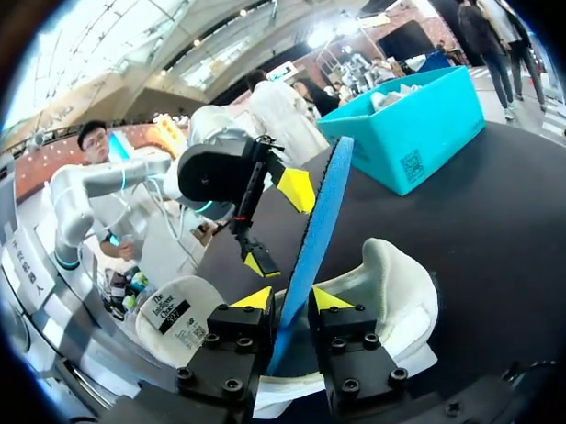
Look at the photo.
Q1. Which of these is closer to the viewer: the spot at column 378, row 366 or the spot at column 298, row 57? Reply in plain English.
A1. Between the spot at column 298, row 57 and the spot at column 378, row 366, the nearer to the camera turns out to be the spot at column 378, row 366.

Q2. Give the depth of the spot at column 448, row 206 relative to the camera. Report lengths in m. Reply in plain English.
A2. Measured from the camera, the spot at column 448, row 206 is 0.19 m away.

Q3. Which of the spot at column 224, row 74 and the spot at column 178, row 266 is the camera farther from? Reply in plain English.
A3. Of the spot at column 224, row 74 and the spot at column 178, row 266, the one with the larger depth is the spot at column 224, row 74.

Q4. In three-dimensional space, how far apart are the spot at column 224, row 74 and the spot at column 448, row 206, in m? Reply in plain English.
A4. Going straight from the spot at column 224, row 74 to the spot at column 448, row 206 covers 7.67 m.

Q5. How far from the camera would you say the spot at column 320, row 51 is, in m? Reply in plain English.
A5. The camera sees the spot at column 320, row 51 at a depth of 4.84 m.

